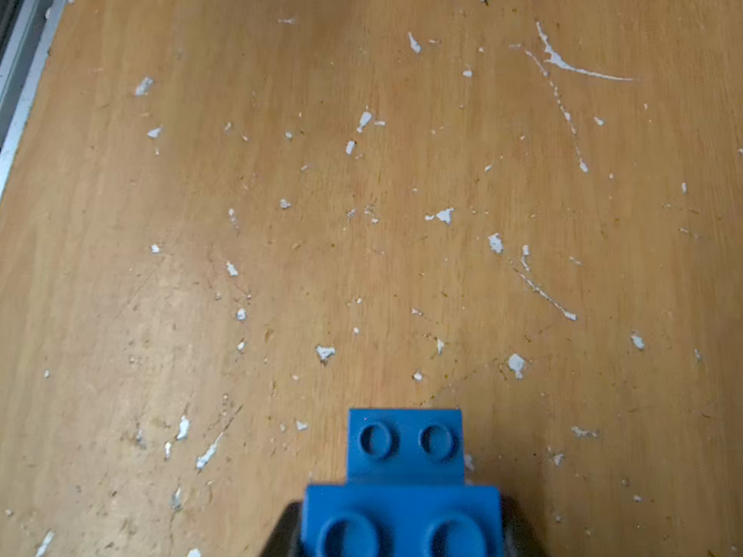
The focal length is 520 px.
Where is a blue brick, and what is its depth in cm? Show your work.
Position in the image: (402, 441)
Edge pixels: (347, 447), (463, 447)
Apparent size = 463 - 347 = 116 px
True size: about 3.0 cm
Depth = focal length * true size / apparent size = 520 * 3.0 / 116 = 13.4 cm
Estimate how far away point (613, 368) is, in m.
0.211
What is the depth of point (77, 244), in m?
0.226
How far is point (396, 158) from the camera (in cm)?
23.9
